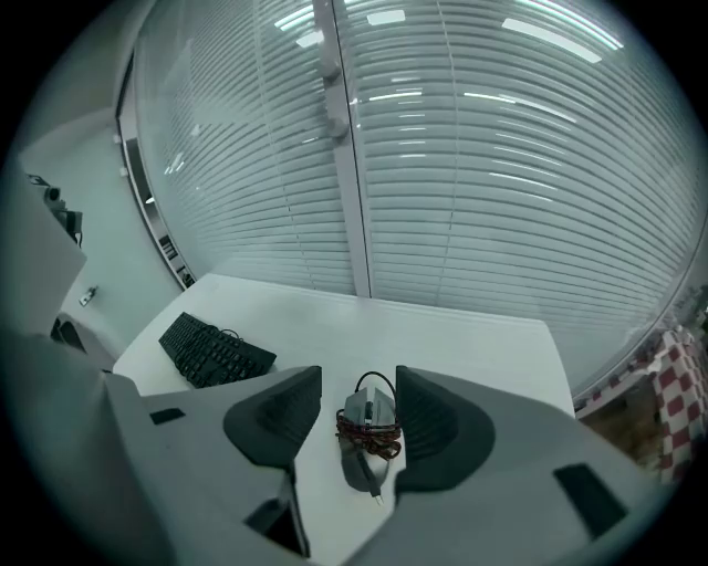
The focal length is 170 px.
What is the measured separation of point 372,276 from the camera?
0.422 meters

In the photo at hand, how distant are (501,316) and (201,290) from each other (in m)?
1.040

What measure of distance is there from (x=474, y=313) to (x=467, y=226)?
7.61 inches

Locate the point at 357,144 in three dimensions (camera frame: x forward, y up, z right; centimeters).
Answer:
(25.4, 25.3, 0.5)

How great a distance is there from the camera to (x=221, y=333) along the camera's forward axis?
0.313m

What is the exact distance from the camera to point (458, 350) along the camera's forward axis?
0.255 m

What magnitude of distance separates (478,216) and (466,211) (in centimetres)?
2.6

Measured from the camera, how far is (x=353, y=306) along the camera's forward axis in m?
0.374

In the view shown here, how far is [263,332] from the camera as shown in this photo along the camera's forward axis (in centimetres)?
34.3

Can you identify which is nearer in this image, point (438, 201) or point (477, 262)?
point (438, 201)

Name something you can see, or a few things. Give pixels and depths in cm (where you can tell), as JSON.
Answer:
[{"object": "black keyboard", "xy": [211, 353], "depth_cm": 27.2}, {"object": "grey mouse", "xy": [367, 426]}]

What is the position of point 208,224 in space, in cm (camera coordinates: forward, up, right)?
(52.6, 23.2, -59.1)

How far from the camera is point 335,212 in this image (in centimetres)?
35.5

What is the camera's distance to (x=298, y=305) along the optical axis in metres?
0.398

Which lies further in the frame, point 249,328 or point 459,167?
point 249,328

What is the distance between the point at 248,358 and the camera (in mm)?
261

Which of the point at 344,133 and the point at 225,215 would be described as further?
the point at 225,215

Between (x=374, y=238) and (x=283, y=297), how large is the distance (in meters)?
0.283
